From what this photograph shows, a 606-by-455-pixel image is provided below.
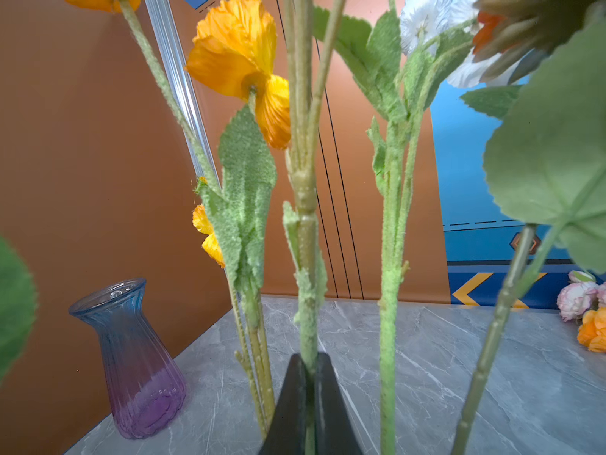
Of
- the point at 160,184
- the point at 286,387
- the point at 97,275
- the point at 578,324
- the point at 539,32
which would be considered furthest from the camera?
the point at 160,184

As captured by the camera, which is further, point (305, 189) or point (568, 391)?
point (568, 391)

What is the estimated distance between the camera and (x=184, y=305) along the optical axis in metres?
0.708

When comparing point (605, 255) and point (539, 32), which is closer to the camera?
point (605, 255)

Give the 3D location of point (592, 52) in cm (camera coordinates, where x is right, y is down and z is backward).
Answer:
(8.8, -4.9, -7.3)

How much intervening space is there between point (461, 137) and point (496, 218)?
161 millimetres

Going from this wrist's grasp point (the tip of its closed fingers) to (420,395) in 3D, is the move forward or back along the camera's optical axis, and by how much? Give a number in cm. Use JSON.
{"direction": "forward", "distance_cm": 27.3}

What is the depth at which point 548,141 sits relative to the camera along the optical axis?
0.085 m

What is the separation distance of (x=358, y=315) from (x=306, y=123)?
56.3 cm

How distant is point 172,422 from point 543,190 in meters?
0.561

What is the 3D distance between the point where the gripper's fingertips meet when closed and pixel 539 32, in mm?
167

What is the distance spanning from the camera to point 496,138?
94 millimetres

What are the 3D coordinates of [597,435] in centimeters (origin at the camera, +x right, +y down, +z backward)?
(32.2, 21.2, -27.6)

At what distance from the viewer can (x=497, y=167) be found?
0.097 metres

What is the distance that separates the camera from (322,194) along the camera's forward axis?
0.642m

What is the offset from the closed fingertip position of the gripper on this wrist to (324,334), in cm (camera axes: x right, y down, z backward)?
(4.4, 16.5, -45.1)

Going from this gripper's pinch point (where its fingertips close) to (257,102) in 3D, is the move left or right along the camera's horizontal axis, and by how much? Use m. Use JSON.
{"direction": "left", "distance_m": 0.028}

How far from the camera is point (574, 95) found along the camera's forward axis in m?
0.079

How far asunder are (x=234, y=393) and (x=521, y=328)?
510 millimetres

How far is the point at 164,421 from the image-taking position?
0.437 m

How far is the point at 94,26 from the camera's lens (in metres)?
0.568

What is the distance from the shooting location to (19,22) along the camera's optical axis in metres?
0.468

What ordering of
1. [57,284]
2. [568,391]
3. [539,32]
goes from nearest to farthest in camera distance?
[539,32] → [568,391] → [57,284]

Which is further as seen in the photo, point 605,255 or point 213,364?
point 213,364

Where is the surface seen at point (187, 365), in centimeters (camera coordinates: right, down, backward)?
(-24.9, 27.8, -56.9)

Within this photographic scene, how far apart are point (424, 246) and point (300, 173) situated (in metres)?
0.559

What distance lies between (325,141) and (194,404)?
55.8 centimetres
